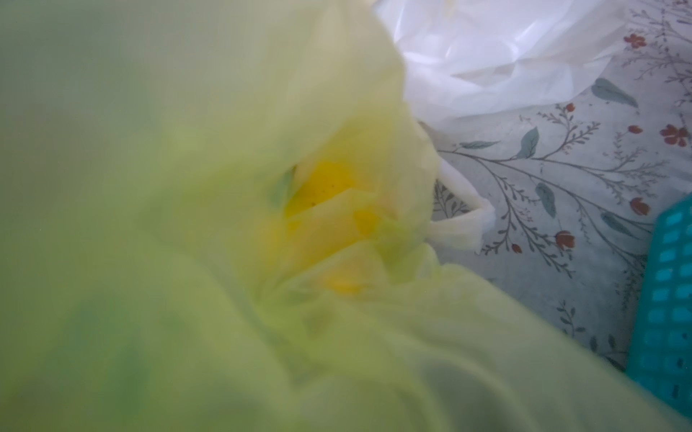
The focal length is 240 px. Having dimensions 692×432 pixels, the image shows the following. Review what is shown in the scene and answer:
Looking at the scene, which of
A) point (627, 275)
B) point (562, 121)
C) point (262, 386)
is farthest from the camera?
point (562, 121)

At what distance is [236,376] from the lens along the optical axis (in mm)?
71

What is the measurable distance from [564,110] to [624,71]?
0.06m

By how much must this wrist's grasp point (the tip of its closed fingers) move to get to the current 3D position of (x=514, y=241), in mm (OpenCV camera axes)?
(111, -33, 62)

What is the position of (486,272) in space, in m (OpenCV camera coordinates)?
(0.091, 0.036, 0.153)

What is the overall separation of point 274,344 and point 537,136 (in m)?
0.22

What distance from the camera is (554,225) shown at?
0.16m

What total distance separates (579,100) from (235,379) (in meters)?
0.27

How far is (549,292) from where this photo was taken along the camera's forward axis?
0.481 ft

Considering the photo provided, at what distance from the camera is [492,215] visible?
16.0 centimetres

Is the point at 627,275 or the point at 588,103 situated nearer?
the point at 627,275

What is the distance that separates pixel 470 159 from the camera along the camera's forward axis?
176mm

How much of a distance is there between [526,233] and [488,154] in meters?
0.06

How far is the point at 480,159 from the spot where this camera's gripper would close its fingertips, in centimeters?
15.3

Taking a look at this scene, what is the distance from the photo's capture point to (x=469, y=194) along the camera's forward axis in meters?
0.16

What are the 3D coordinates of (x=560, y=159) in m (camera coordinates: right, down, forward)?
(0.154, -0.034, 0.170)

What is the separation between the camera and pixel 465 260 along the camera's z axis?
0.16 metres

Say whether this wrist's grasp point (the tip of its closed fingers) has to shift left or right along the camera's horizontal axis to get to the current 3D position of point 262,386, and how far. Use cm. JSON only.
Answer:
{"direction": "left", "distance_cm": 2.9}

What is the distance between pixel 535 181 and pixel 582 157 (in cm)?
3.8

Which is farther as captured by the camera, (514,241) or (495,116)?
(495,116)

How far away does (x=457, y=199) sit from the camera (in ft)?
0.55

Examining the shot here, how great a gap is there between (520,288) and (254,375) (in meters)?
0.16

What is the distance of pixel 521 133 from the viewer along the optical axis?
17.8cm

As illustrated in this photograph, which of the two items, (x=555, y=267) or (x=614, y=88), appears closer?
(x=555, y=267)

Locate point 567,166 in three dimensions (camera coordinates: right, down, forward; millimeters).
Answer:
(157, -29, 168)

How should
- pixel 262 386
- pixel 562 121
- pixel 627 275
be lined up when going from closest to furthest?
pixel 262 386
pixel 627 275
pixel 562 121
